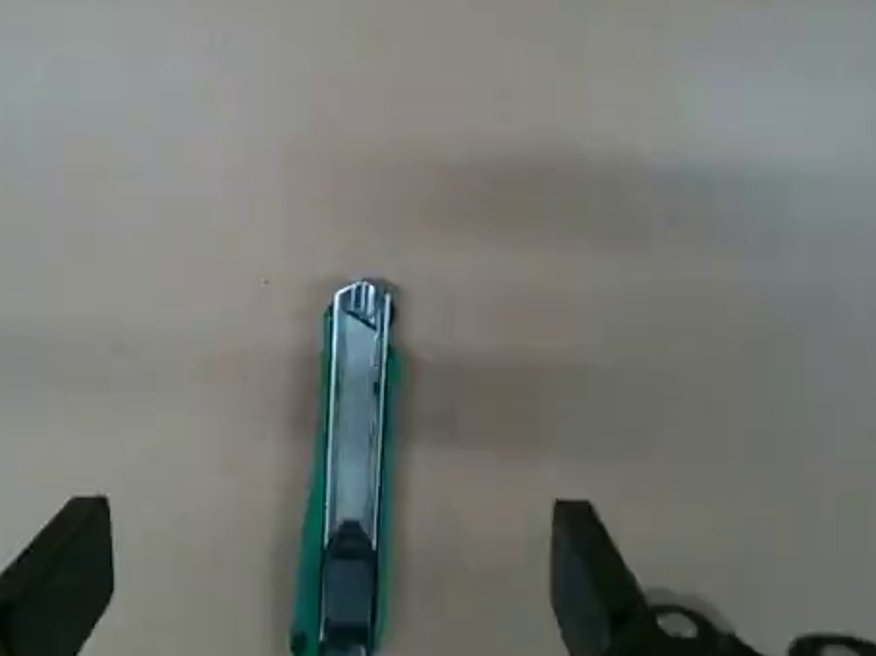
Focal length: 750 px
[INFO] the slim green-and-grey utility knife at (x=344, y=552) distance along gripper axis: 12.3 cm
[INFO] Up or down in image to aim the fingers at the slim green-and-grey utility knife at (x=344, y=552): Down
